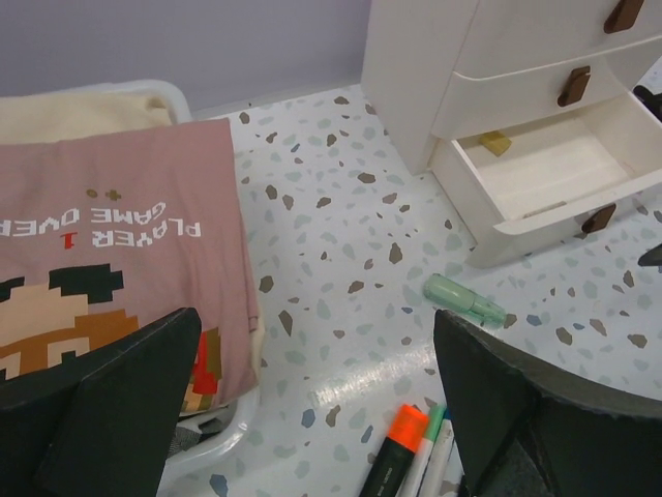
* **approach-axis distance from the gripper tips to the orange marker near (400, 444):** 2 cm
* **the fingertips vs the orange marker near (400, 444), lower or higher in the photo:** higher
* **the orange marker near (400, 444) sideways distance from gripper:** right: 6 cm
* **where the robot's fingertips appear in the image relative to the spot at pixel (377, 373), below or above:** above
